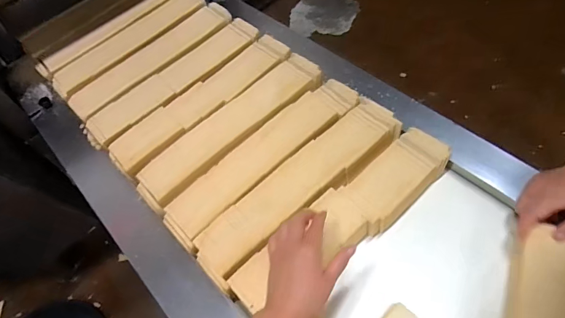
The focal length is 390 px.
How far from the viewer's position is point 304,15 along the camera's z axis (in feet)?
7.03

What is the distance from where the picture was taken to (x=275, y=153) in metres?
0.64

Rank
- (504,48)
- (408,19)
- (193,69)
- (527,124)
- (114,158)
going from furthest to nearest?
(408,19) → (504,48) → (527,124) → (193,69) → (114,158)

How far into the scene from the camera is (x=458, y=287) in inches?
21.69

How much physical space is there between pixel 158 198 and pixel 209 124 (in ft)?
0.52

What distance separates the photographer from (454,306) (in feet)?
1.77

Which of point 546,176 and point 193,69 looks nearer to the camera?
point 546,176

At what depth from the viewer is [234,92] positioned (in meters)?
0.72

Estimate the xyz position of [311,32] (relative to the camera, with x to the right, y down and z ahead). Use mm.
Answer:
(156, -691, 2120)

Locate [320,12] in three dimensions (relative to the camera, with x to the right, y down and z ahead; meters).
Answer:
(0.208, -0.807, 2.133)

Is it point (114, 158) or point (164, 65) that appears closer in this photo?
point (114, 158)

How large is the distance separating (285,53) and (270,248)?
1.393ft

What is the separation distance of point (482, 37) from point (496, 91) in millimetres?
313

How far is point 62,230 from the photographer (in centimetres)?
142.7

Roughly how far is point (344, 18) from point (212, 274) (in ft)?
6.16

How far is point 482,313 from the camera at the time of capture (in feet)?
1.73

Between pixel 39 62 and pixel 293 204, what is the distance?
676 mm

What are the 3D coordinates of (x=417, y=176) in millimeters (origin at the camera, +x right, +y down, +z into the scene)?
(204, 26, 583)

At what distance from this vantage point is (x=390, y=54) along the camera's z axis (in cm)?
206.6

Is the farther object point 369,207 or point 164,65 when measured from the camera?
point 164,65

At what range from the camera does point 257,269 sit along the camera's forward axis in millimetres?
537

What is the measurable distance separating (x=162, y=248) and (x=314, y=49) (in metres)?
0.51

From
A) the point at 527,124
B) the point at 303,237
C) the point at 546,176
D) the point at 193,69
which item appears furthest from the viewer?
the point at 527,124
